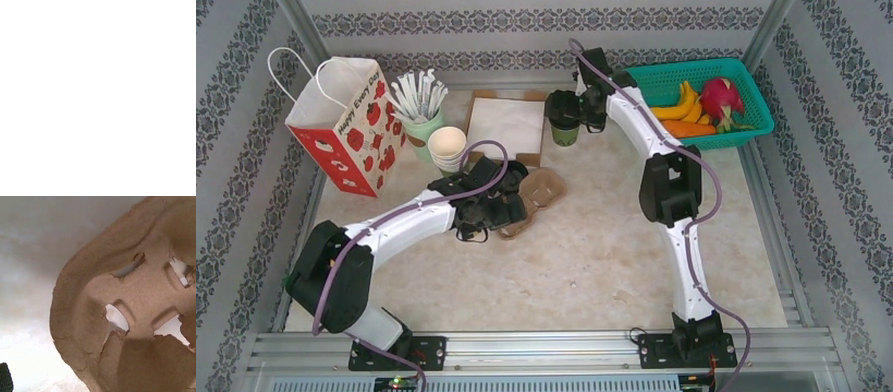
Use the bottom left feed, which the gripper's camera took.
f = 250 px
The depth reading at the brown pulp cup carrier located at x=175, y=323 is 6.3 inches.
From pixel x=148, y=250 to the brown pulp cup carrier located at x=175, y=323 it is 2.0 inches.
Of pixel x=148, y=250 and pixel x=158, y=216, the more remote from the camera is pixel x=148, y=250.
